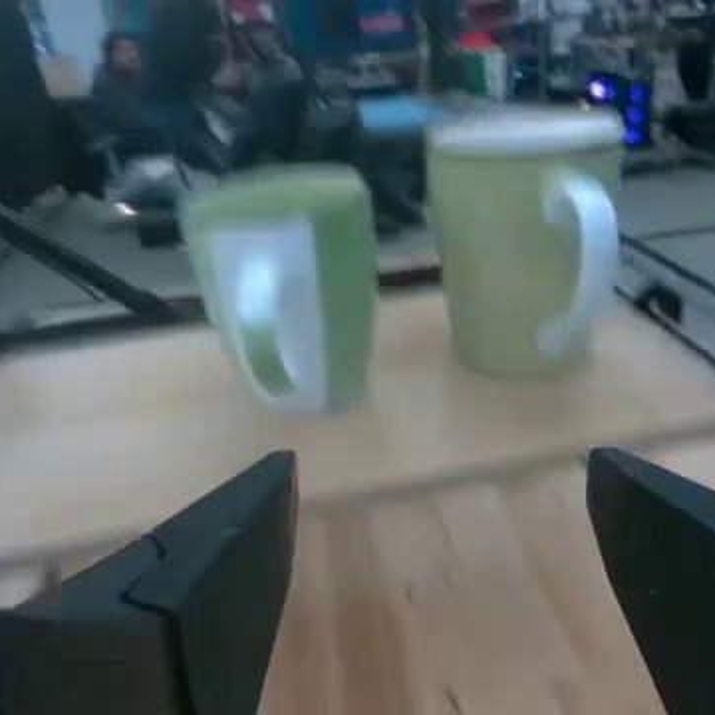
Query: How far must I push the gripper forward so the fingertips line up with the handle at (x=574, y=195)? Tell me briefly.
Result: That'd be 7.2 inches.
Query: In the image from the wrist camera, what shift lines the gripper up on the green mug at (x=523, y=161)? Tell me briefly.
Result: Go 2.0 inches to the right and 1.5 inches up.
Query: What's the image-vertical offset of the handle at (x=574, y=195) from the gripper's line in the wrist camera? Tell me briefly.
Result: Looks like 1.0 inches up.
